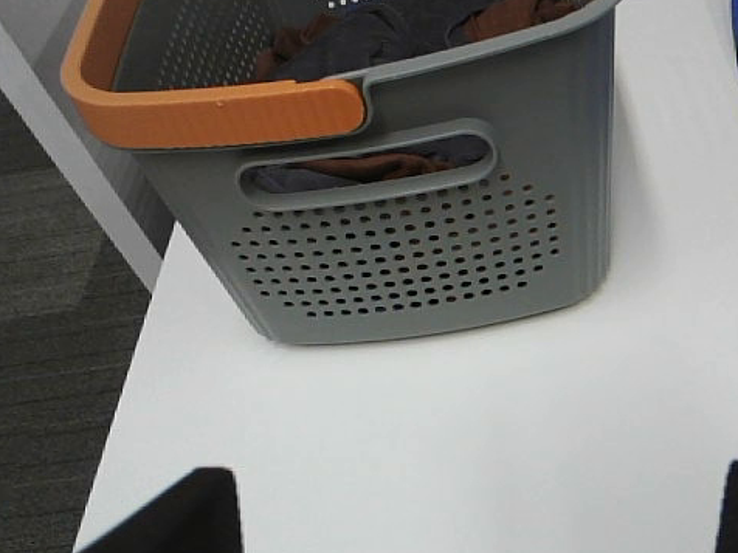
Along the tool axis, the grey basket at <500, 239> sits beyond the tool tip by 11.3 inches.
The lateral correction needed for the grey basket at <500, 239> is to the right.
